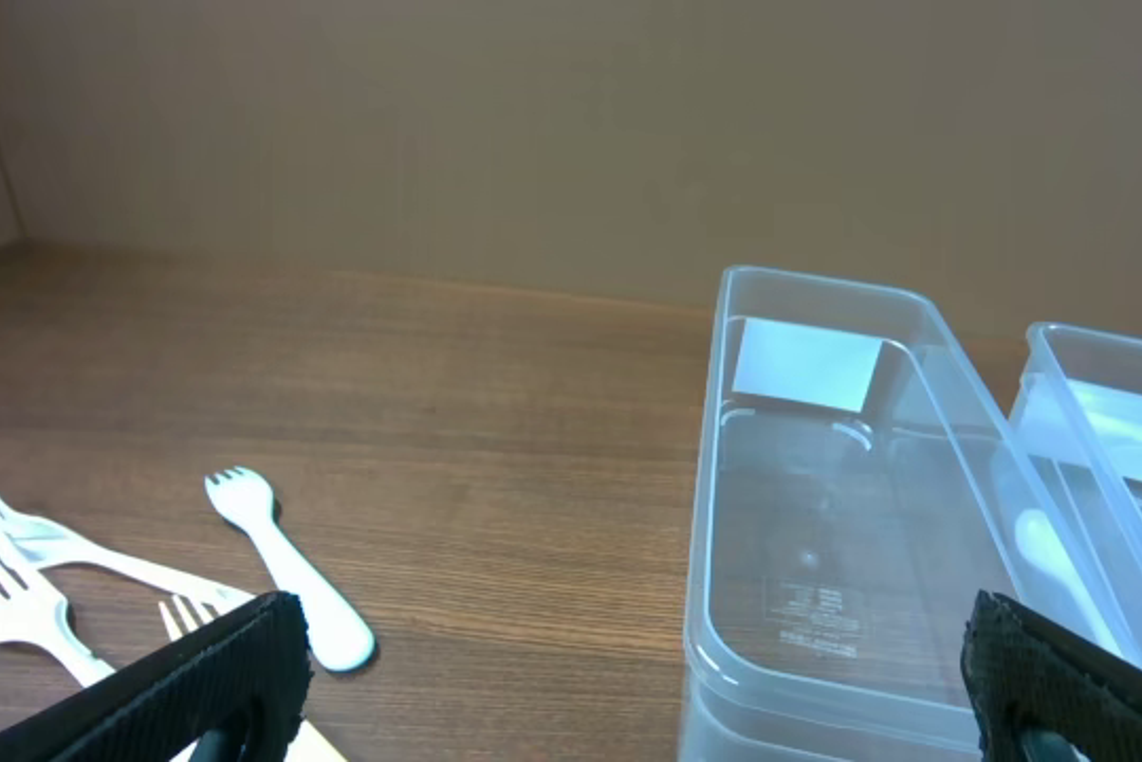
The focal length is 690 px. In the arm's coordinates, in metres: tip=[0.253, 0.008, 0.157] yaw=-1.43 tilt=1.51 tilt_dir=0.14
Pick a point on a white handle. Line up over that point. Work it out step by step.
White handle: at (339, 633)
Where the gripper would land: below the image
Gap right in the image ≈ -0.106 m
Gap up in the image ≈ 0.127 m
Image right, in the arm's axes = (cos(yaw), sin(yaw)) = (cos(-1.43), sin(-1.43)) = (0.140, -0.990)
Image up, in the arm's axes = (-sin(yaw), cos(yaw)) = (0.990, 0.140)
Move = gap right × image right + gap up × image up = -0.106 × (0.140, -0.990) + 0.127 × (0.990, 0.140) = (0.111, 0.123) m
New position = tip + move = (0.253, 0.008) + (0.111, 0.123) = (0.364, 0.131) m
Distance to move = √(0.111² + 0.123²) = 0.166 m
Lined up before moving (within 0.02 m)? 0.166 ≥ 0.02, so no
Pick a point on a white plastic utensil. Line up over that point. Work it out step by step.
White plastic utensil: at (237, 487)
Where the gripper would land: below the image
Gap right in the image ≈ -0.189 m
Gap up in the image ≈ 0.211 m
Image right, in the arm's axes = (cos(yaw), sin(yaw)) = (cos(-1.43), sin(-1.43)) = (0.140, -0.990)
Image up, in the arm's axes = (-sin(yaw), cos(yaw)) = (0.990, 0.140)
Move = gap right × image right + gap up × image up = -0.189 × (0.140, -0.990) + 0.211 × (0.990, 0.140) = (0.182, 0.217) m
New position = tip + move = (0.253, 0.008) + (0.182, 0.217) = (0.435, 0.225) m
Distance to move = √(0.182² + 0.217²) = 0.283 m
Lined up before moving (within 0.02 m)? 0.283 ≥ 0.02, so no
